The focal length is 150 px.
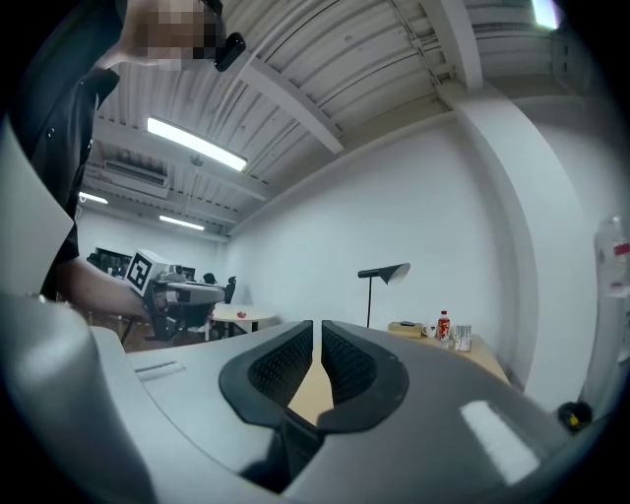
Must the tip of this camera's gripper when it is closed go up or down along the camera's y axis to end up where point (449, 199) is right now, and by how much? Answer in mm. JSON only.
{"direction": "up", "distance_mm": 441}

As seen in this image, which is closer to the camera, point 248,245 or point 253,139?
point 253,139

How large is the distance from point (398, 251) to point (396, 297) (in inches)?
15.47

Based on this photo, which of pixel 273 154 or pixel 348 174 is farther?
pixel 273 154

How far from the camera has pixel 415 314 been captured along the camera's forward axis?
983 mm

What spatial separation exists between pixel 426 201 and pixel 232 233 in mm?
5032

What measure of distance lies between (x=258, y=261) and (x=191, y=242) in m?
3.63

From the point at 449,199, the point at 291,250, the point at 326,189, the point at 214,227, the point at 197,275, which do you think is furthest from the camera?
the point at 214,227

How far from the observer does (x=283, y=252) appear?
2293mm

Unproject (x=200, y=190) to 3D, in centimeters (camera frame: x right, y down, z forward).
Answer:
(-280.0, -134.7, 287.2)

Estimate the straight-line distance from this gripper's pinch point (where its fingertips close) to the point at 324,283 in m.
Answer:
1.59

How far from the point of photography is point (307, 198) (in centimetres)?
214.2

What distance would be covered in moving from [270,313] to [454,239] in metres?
2.02

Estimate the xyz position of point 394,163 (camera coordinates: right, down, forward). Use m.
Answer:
(0.791, -0.860, 1.321)

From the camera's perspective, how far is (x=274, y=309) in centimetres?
218.6

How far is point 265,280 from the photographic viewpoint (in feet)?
8.23

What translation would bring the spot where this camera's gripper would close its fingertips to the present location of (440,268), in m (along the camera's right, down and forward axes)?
(0.938, 0.109, 0.827)

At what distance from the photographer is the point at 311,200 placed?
81.69 inches

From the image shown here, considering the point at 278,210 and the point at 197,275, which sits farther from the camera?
the point at 197,275

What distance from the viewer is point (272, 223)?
2712mm

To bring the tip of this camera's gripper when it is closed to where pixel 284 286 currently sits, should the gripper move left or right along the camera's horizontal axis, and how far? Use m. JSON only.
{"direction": "left", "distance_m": 0.474}

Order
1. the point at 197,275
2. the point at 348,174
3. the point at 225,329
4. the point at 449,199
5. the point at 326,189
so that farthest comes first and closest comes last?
the point at 197,275 > the point at 225,329 > the point at 326,189 > the point at 348,174 > the point at 449,199

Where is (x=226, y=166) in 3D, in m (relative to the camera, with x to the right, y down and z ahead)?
(-1.669, -1.472, 2.285)

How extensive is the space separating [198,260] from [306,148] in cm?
510.7

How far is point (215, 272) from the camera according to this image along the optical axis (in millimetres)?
4671

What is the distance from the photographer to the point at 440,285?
2.985 ft

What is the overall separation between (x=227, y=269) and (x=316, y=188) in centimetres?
379.4
